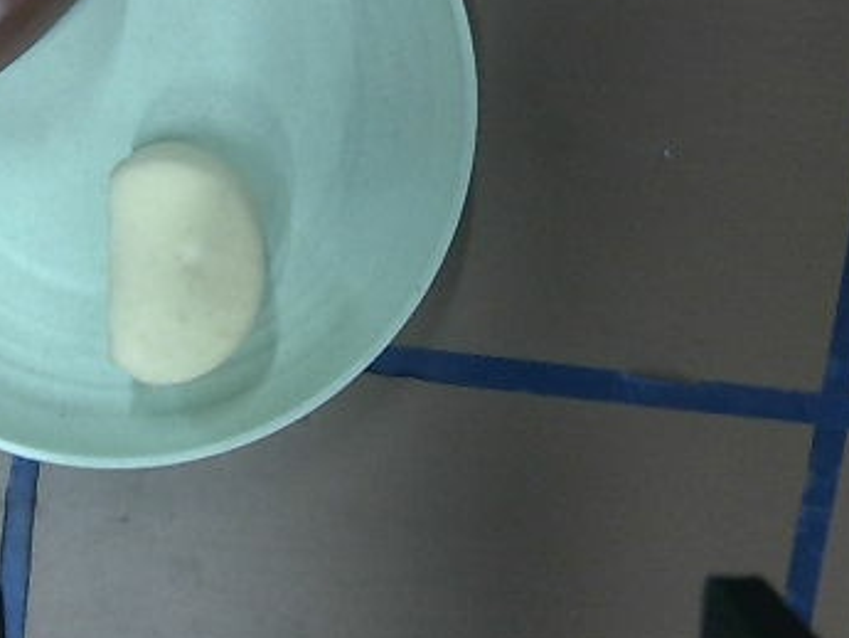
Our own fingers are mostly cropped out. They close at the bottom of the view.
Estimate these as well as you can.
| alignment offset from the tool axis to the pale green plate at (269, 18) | left by 1.0cm, up by 9.0cm |
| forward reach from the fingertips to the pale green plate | 18.0cm |
